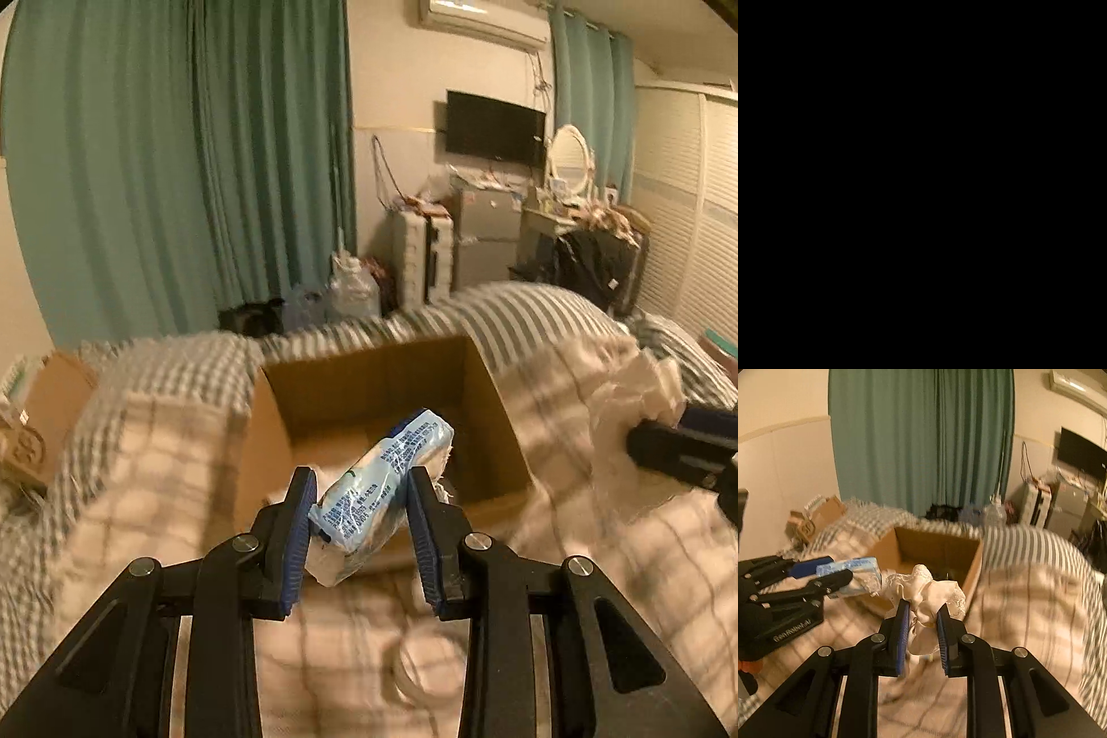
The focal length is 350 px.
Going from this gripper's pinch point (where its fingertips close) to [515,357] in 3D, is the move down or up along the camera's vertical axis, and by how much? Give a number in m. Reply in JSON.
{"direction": "up", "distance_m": 0.056}

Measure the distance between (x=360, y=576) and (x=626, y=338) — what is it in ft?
1.37

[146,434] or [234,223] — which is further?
[234,223]

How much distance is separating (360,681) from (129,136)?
1628 mm

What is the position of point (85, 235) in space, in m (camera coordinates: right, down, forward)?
(-0.848, -0.421, 0.742)

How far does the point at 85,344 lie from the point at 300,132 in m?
1.88

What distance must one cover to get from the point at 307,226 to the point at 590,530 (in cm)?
224.6

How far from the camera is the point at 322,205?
6.787ft

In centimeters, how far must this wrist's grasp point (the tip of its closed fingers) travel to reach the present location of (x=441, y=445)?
3.6

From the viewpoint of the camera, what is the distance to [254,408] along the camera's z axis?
0.31 meters

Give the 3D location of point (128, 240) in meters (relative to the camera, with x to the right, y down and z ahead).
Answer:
(-0.864, -0.482, 0.985)

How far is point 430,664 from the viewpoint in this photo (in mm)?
209

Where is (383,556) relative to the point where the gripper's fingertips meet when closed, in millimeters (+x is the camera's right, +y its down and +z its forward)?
(17, 101, 114)

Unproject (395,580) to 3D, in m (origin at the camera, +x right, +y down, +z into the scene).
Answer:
(0.026, 0.191, 0.275)

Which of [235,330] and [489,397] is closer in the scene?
[489,397]

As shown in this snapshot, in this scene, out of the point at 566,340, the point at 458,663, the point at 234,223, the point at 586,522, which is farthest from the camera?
the point at 234,223

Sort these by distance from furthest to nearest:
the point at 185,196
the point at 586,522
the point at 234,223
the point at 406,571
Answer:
the point at 234,223 > the point at 185,196 > the point at 406,571 > the point at 586,522

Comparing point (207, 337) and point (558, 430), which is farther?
point (207, 337)

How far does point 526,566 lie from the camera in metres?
0.07

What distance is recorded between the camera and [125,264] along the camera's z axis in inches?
38.61

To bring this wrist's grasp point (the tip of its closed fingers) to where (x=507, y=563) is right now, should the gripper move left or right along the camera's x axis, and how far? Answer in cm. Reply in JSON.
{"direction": "right", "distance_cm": 3.7}

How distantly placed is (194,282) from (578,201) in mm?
2510

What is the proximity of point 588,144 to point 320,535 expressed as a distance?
2.90m

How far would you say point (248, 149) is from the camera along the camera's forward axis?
1.76 metres

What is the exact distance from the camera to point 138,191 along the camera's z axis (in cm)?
102.9

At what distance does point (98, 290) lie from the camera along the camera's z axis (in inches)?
32.71

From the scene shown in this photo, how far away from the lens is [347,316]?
5.731ft
